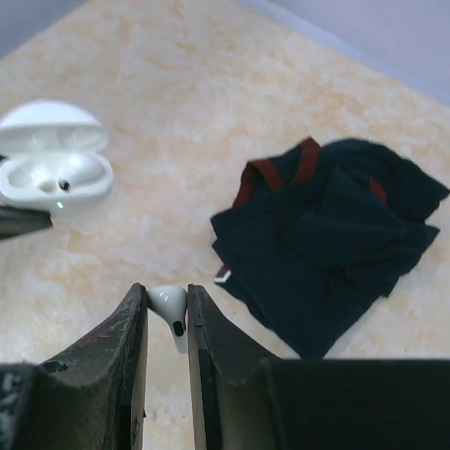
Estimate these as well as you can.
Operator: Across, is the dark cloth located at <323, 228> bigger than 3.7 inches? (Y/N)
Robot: Y
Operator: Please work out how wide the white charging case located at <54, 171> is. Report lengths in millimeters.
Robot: 40
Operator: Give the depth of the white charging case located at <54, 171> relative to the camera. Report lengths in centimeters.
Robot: 15.9
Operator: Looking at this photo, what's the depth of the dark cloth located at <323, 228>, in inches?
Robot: 13.8
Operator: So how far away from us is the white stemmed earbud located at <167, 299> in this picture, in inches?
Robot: 5.5
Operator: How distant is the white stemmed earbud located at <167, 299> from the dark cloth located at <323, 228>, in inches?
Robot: 9.9
